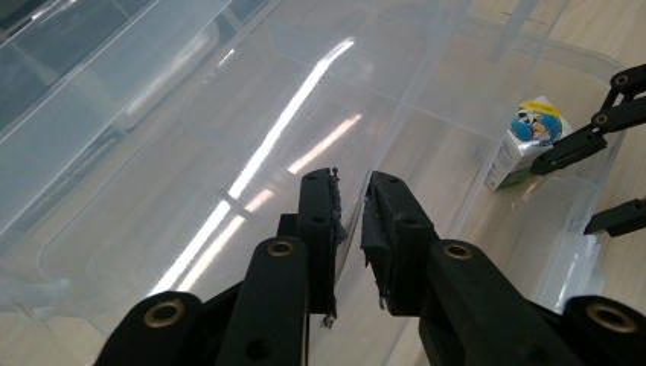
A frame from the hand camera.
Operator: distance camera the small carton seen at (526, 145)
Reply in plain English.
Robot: About 24.3 centimeters.
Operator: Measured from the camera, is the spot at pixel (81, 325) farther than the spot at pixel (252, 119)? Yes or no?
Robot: No
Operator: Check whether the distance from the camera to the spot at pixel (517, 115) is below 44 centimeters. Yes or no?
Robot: Yes
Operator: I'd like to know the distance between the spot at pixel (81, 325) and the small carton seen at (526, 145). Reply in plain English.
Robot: Somewhere around 40.1 centimeters.
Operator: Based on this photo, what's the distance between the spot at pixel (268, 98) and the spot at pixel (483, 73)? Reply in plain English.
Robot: About 24.2 centimeters, straight-line.
